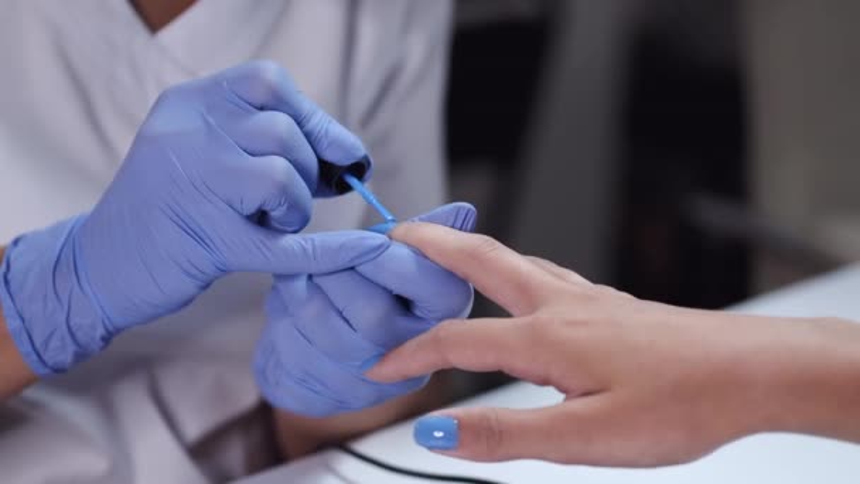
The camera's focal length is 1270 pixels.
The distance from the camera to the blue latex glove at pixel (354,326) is 53.9 cm.
